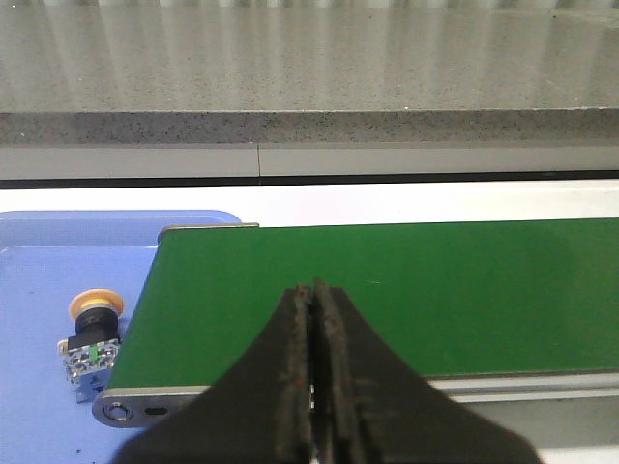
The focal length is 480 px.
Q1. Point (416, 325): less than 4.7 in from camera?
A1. no

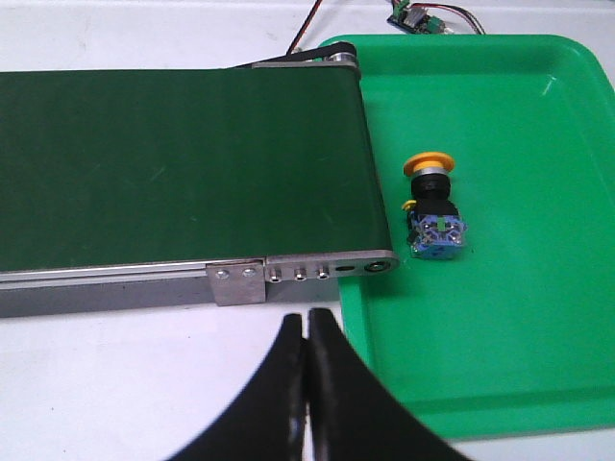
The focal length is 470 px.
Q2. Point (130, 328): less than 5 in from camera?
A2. no

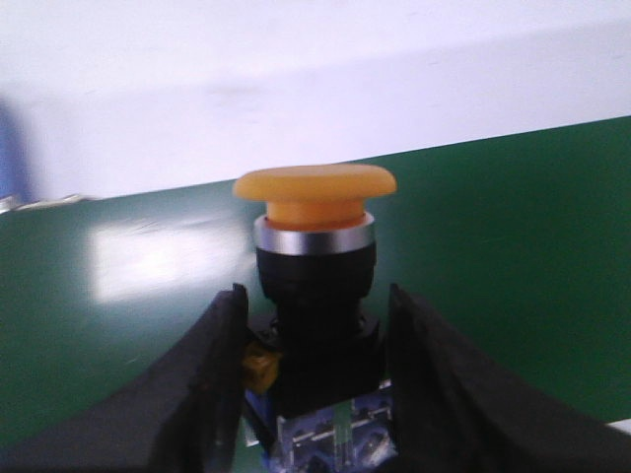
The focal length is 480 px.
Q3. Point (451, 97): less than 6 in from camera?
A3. no

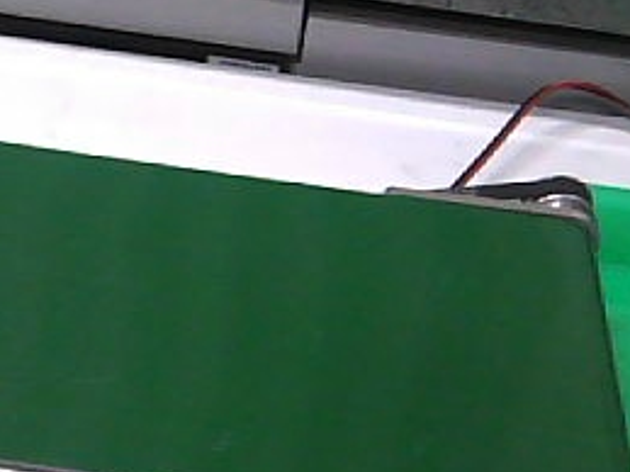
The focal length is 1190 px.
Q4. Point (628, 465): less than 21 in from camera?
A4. yes

